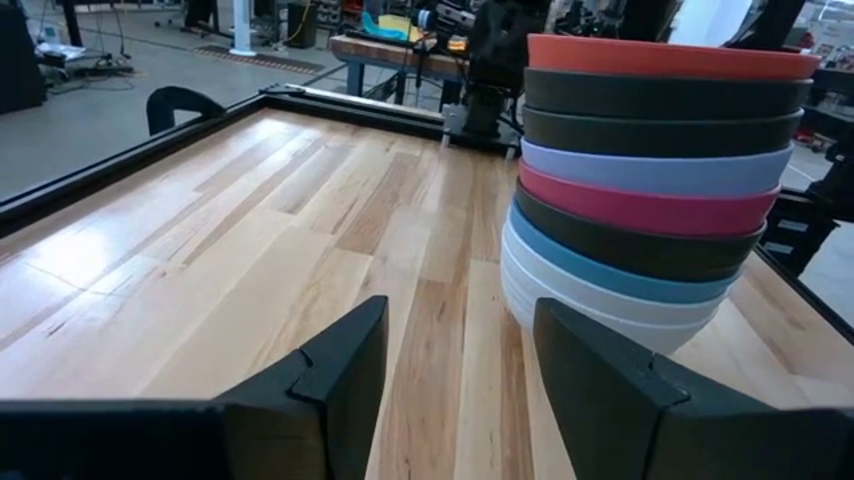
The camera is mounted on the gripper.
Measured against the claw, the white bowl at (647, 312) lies right.
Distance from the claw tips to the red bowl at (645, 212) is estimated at 15 cm.
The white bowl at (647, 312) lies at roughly 23 cm from the camera.
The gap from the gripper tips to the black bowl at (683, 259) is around 16 cm.
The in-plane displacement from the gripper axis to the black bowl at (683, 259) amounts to 12 cm to the right and 3 cm down.
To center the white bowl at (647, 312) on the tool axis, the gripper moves 11 cm to the right and 6 cm down.
